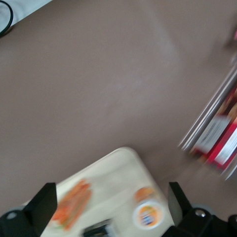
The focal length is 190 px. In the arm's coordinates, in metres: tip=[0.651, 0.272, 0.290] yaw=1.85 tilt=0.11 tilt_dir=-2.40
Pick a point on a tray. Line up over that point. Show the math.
Tray: at (114, 170)
Spot straight below the gripper: (129, 137)
Offset right in the picture ≈ -0.038 m
Offset up in the picture ≈ -0.077 m
Picture right, in the arm's axes = (cos(yaw), sin(yaw)) = (cos(1.85), sin(1.85)) = (-0.276, 0.961)
Picture up, in the arm's axes = (-sin(yaw), cos(yaw)) = (-0.961, -0.276)
Move = offset right × picture right + offset up × picture up = -0.038 × (-0.276, 0.961) + (-0.077) × (-0.961, -0.276) = (0.084, -0.015) m
Target = tip + move = (0.651, 0.272) + (0.084, -0.015) = (0.735, 0.257) m
Length of the move = √(0.084² + (-0.015)²) = 0.085 m
Already lined up (within 0.02 m)? 0.085 ≥ 0.02, so no
